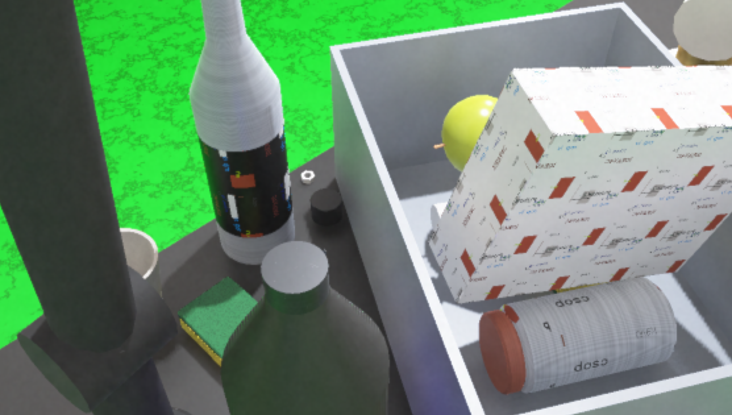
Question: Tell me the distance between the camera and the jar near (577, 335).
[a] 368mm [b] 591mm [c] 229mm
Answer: b

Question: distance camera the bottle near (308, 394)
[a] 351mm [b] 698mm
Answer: a

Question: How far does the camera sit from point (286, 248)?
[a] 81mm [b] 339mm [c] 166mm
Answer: b

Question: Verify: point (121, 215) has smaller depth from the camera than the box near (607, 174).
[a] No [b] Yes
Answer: a

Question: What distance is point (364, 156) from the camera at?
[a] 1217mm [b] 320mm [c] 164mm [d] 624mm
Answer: d

